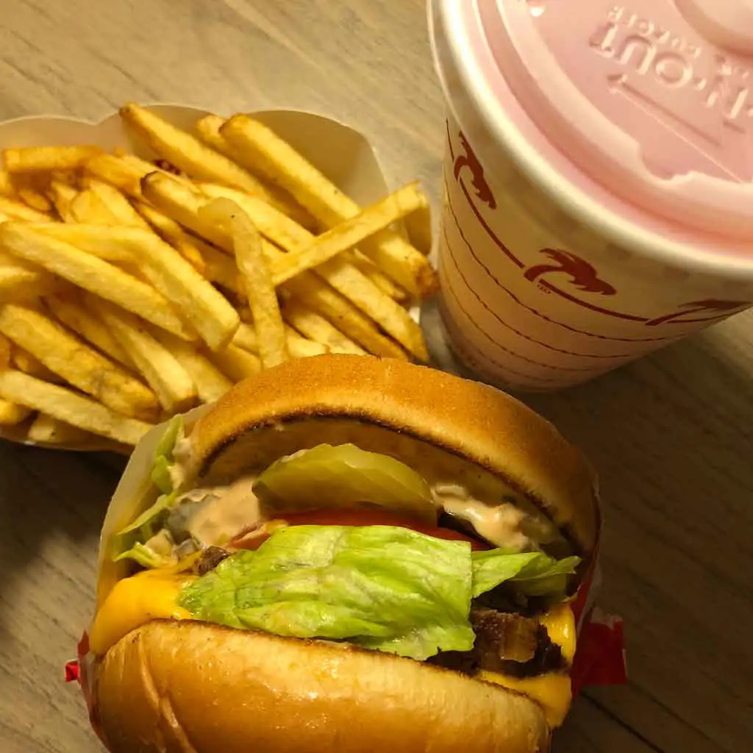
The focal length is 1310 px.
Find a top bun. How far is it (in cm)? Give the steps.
Location: (400, 430)
Edges: (219, 400), (590, 466)
Size in pixels = √((590 − 219)² + (466 − 400)²) = 377 px
Real size ≈ 9.3 cm
Distance = focal length × real size ÷ size in pixels = 1310 × 9.3 ÷ 377 = 32.3 cm
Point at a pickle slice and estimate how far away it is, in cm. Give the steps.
Location: (343, 482)
Edges: (257, 477), (431, 490)
Size in pixels = √((431 − 257)² + (490 − 477)²) = 174 px
Real size ≈ 4.2 cm
Distance = focal length × real size ÷ size in pixels = 1310 × 4.2 ÷ 174 = 31.6 cm
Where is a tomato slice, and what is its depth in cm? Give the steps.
Location: (376, 520)
Edges: (279, 515), (491, 547)
Size in pixels = √((491 − 279)² + (547 − 515)²) = 214 px
Real size ≈ 5.3 cm
Distance = focal length × real size ÷ size in pixels = 1310 × 5.3 ÷ 214 = 32.4 cm
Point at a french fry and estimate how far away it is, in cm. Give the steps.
Location: (293, 241)
Edges: (148, 176), (421, 334)
Size in pixels = √((421 − 148)² + (334 − 176)²) = 315 px
Real size ≈ 9.3 cm
Distance = focal length × real size ÷ size in pixels = 1310 × 9.3 ÷ 315 = 38.7 cm
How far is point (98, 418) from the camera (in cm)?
38.1
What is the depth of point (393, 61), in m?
0.432
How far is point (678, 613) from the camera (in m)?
0.407
